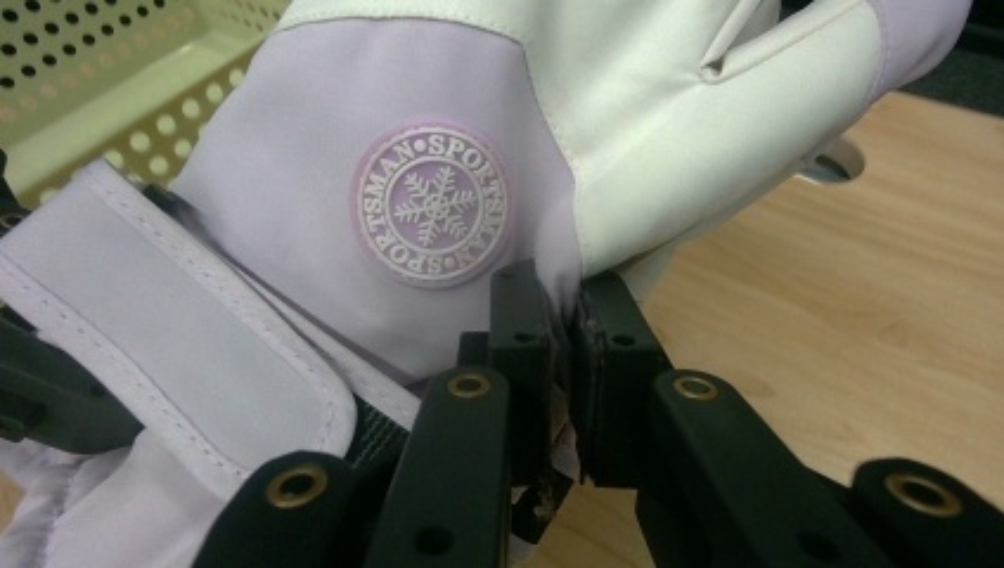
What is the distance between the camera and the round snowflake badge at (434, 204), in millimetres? 92 mm
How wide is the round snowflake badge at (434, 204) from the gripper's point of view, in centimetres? 2.7 cm
